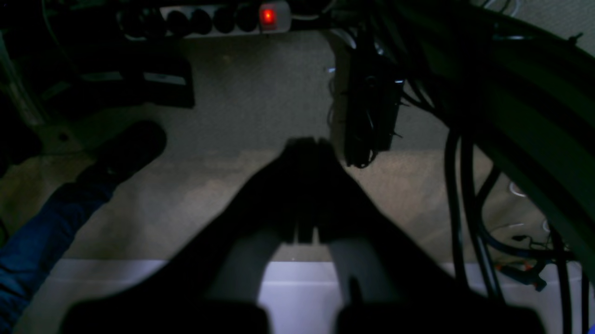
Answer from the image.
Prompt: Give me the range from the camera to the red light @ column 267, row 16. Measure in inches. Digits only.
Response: 16.7

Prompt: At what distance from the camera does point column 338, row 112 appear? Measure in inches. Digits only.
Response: 26.1

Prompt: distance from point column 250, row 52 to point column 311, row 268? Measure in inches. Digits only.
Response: 34.8

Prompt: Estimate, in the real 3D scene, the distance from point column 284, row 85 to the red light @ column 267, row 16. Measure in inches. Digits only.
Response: 8.2

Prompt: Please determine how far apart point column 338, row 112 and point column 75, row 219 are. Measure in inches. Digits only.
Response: 26.3

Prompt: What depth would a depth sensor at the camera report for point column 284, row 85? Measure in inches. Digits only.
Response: 24.7

